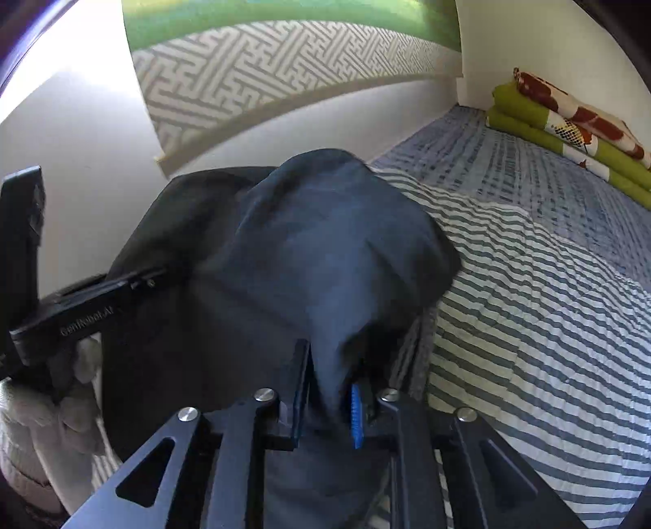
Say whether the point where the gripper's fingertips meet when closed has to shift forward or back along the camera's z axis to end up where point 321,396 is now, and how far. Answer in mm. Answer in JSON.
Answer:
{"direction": "back", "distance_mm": 44}

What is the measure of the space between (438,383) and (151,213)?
1.022 feet

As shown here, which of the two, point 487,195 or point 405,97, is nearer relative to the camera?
point 487,195

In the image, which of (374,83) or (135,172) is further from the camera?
(374,83)

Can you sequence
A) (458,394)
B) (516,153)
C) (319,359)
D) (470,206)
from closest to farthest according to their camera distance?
(319,359) → (458,394) → (470,206) → (516,153)

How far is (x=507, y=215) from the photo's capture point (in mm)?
379

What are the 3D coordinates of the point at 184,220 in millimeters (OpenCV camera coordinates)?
(-107, -47, 164)

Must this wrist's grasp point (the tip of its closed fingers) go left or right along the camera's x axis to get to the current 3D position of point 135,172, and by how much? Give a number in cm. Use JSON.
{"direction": "left", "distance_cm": 25.6}

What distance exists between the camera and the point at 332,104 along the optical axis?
0.439m

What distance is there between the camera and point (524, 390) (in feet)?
0.645

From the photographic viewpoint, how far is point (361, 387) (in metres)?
0.077

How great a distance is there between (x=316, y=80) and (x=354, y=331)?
0.478m

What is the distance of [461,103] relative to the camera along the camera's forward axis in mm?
1009

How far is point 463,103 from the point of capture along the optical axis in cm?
100.3

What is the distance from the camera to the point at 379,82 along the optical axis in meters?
0.470

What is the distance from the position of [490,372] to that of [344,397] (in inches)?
9.10

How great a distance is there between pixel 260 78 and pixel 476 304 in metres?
0.447

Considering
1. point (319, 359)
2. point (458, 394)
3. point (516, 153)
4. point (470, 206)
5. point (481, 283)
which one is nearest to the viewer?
point (319, 359)

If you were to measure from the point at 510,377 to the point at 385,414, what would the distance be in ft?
0.810

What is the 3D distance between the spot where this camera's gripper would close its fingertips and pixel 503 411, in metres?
0.218

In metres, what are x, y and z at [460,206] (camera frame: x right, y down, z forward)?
(0.253, -0.145, 0.415)

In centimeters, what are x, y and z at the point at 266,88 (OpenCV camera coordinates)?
(-9.3, -30.4, 30.0)

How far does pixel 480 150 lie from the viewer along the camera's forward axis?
0.589 m

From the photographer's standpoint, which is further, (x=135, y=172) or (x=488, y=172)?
(x=488, y=172)

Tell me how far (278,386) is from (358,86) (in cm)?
59.1

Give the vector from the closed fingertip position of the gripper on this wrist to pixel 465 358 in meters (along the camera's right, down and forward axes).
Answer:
(0.153, 0.047, 0.112)

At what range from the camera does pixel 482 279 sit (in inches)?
11.91
